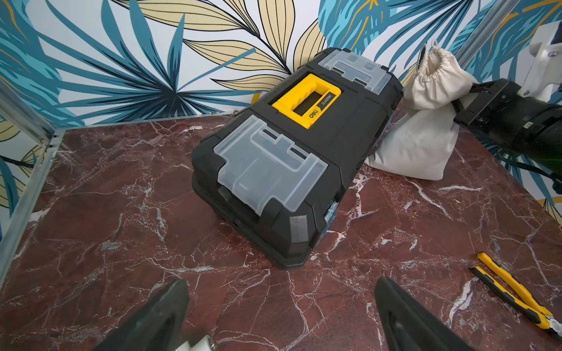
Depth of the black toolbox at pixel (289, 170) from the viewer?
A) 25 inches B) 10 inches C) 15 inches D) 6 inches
B
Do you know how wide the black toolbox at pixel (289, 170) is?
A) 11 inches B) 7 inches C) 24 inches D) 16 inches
B
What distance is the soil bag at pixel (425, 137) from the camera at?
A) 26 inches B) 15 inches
B
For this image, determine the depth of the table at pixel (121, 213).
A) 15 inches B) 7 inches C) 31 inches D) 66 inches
A
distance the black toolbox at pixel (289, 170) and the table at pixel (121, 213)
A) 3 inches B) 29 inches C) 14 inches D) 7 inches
C
